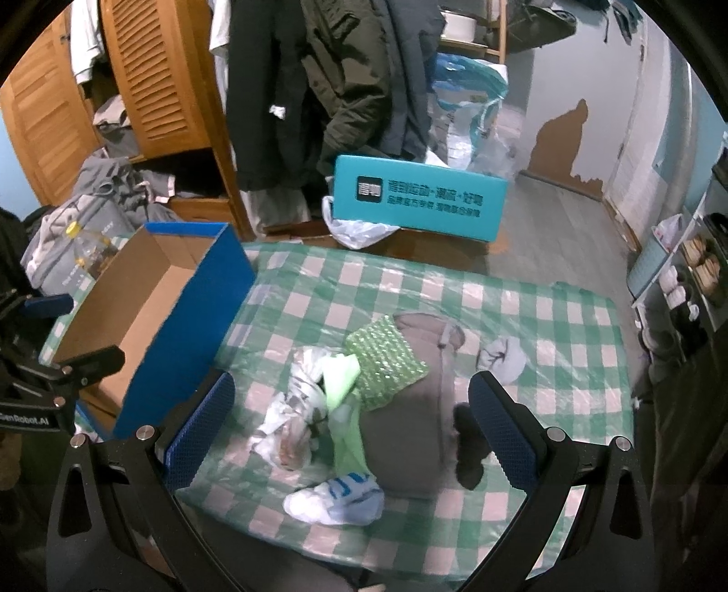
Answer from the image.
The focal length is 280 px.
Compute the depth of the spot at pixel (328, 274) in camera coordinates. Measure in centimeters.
Close to 41.6cm.
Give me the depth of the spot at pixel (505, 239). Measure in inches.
It's about 25.4in away.
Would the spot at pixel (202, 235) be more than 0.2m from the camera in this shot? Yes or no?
yes
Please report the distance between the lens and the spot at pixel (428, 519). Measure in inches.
The camera is 8.4in from the spot at pixel (428, 519).
